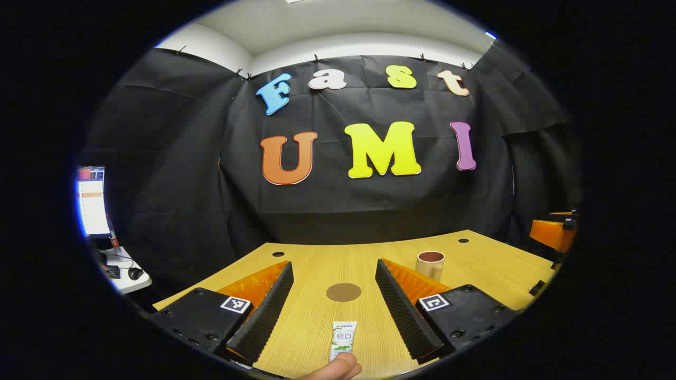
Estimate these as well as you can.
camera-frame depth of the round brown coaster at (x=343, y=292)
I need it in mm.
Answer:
approximately 352 mm
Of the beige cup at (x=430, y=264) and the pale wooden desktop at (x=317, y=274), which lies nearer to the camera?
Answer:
the beige cup
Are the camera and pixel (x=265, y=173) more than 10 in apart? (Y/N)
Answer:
Y
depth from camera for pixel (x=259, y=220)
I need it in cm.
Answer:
approximately 75.9 cm
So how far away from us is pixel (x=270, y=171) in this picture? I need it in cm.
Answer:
approximately 76.2 cm
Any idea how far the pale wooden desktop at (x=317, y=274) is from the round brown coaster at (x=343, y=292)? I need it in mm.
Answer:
approximately 120 mm
